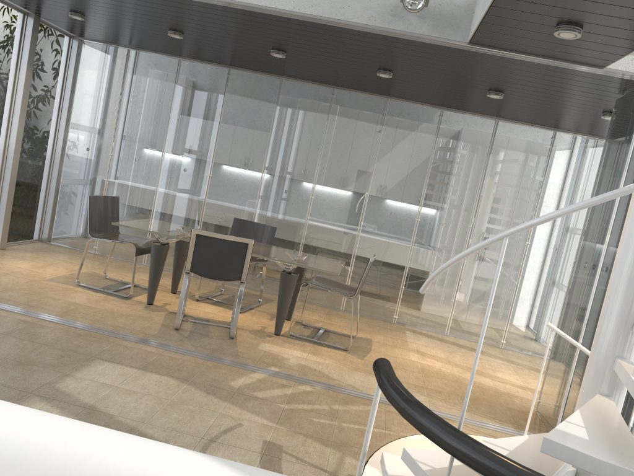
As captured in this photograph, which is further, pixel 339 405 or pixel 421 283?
pixel 421 283

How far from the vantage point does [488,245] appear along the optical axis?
225 centimetres

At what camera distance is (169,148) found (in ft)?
23.1

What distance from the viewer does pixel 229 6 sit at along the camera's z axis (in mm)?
4146

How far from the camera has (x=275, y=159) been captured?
6.89 m

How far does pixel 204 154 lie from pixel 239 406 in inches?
162

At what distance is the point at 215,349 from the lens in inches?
179

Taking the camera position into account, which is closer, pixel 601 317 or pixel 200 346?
pixel 601 317

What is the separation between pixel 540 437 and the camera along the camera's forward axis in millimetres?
2519

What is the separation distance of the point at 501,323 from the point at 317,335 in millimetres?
2511

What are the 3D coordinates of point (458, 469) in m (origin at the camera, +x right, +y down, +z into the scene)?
(0.64, 1.04, 2.47)

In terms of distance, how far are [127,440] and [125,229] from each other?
599 centimetres

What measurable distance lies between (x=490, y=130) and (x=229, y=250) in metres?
3.64

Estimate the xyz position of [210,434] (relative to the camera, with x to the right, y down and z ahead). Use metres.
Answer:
(-0.61, 1.12, 3.13)

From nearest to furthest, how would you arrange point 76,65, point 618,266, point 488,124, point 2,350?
point 618,266 → point 2,350 → point 488,124 → point 76,65

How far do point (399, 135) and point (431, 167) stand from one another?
21.8 inches

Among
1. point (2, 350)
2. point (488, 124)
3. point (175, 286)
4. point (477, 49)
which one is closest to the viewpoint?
point (2, 350)

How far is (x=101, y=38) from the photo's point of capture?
6707 millimetres

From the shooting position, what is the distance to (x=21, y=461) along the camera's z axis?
1.45m

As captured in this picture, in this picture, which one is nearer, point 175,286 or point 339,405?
point 339,405

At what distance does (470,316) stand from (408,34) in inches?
155

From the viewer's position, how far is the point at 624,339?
2651 millimetres

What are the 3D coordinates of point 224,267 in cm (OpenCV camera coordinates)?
(-81, 26, 482)
